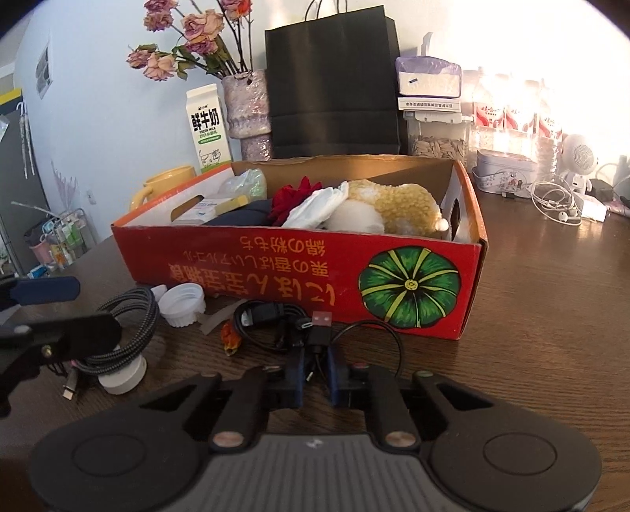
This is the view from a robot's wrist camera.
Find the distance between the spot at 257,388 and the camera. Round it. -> 8 cm
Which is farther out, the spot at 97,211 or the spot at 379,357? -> The spot at 97,211
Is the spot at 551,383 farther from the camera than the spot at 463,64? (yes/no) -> No
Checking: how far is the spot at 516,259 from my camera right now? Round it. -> 24 cm
